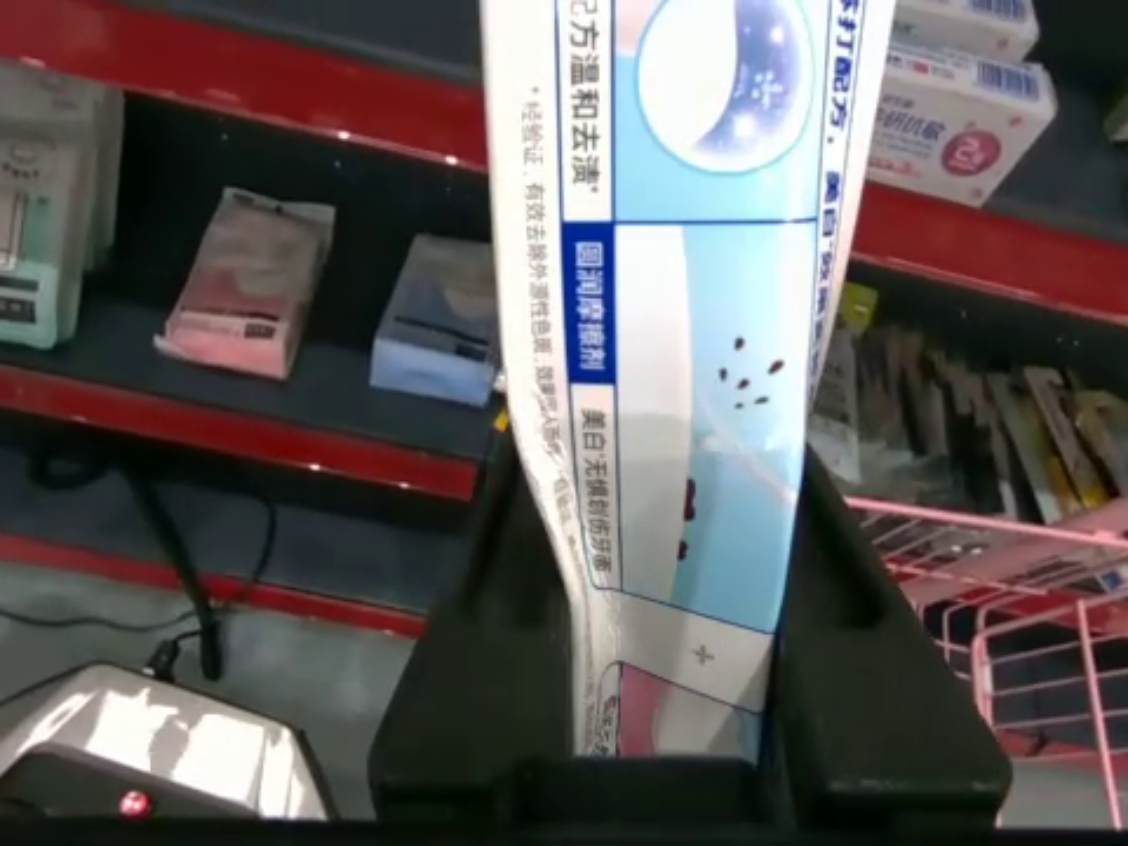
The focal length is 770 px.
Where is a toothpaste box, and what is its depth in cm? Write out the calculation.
Location: (967, 113)
Opposite edges: (951, 198), (976, 57)
Span in the image = √((976 − 951)² + (198 − 57)²) = 143 px
Physical span ≈ 6.4 cm
Distance from the camera = focal length × physical span ÷ span in the image = 770 × 6.4 ÷ 143 = 34.5 cm
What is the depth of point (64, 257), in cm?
71.5
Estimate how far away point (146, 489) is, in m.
1.04
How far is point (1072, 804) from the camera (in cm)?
121.1
